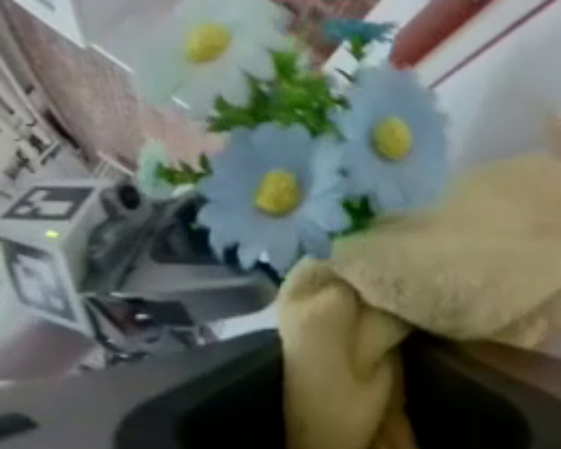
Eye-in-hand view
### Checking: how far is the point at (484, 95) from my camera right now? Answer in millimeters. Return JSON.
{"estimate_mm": 218}

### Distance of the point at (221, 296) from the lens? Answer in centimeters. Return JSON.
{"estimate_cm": 17.2}

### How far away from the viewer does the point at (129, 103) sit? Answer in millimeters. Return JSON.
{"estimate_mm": 1676}

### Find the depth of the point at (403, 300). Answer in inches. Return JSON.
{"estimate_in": 3.3}

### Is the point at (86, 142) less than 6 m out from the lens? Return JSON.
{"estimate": true}

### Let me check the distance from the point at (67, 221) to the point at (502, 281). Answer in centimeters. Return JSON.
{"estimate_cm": 21.8}

